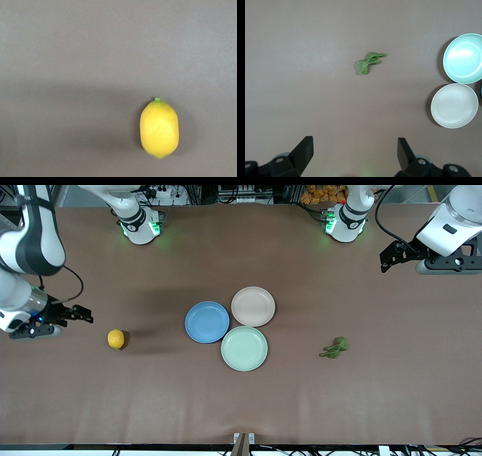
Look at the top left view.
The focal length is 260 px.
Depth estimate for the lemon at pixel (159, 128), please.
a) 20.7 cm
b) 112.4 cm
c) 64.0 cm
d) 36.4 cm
d
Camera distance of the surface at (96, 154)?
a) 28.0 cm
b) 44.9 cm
b
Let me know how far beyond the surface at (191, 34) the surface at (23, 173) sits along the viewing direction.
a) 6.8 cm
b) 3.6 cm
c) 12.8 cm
a
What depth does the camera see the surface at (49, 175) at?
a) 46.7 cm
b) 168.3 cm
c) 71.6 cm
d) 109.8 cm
a
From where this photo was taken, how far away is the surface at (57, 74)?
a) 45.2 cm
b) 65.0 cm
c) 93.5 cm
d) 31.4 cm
a
